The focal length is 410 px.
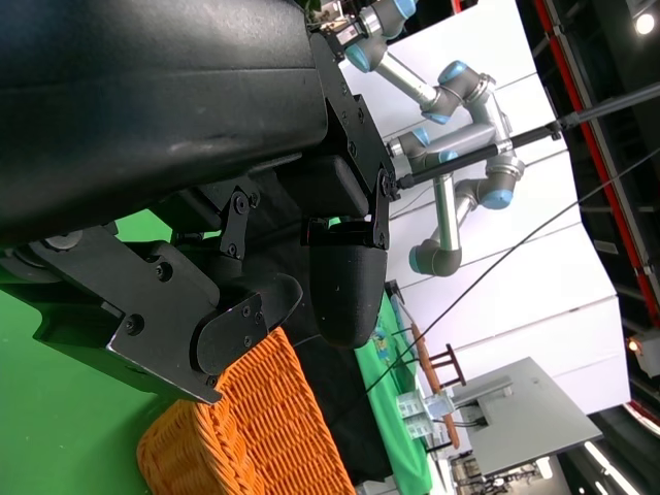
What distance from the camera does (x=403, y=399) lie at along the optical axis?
3.094 ft

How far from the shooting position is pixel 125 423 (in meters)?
0.29

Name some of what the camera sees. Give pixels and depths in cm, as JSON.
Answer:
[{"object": "basket", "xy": [258, 433], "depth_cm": 41.6}]

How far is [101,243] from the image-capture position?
0.202 ft

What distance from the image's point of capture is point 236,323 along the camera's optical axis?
91mm

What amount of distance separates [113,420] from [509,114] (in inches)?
72.91

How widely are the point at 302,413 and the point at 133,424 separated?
18.1cm

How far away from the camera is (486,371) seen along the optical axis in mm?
1974

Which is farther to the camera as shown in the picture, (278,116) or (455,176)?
(455,176)

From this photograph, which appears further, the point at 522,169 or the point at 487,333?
the point at 487,333

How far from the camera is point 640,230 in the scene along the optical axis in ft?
11.77

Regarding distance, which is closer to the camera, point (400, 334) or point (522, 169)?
point (400, 334)

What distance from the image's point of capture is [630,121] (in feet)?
10.76

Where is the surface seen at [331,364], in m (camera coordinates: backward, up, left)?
(-0.895, -0.257, 0.012)

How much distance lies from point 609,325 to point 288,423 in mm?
2027

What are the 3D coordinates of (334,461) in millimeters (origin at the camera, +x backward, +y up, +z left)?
(-431, -229, 2)

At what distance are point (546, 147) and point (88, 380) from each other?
6.433ft

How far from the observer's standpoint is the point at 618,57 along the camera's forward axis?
9.927 feet
